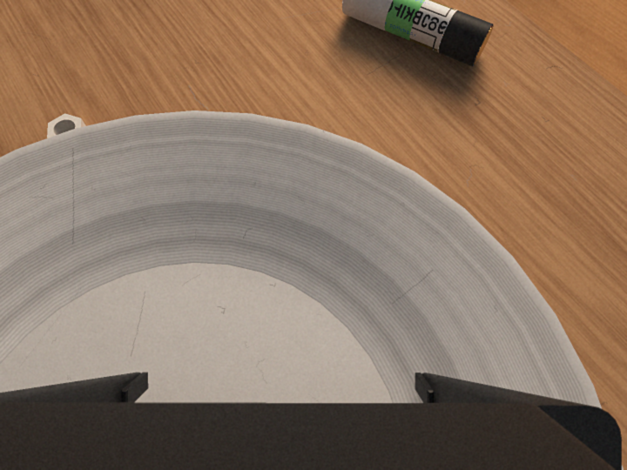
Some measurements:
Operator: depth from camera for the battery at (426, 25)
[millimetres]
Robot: 205 mm
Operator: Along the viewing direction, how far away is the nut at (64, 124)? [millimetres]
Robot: 193 mm
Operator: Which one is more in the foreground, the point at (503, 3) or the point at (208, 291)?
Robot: The point at (208, 291)
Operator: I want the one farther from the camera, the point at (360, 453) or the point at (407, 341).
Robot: The point at (407, 341)
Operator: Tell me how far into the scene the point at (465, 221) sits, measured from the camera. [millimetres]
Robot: 152 mm
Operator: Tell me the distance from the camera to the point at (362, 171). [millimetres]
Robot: 163 mm
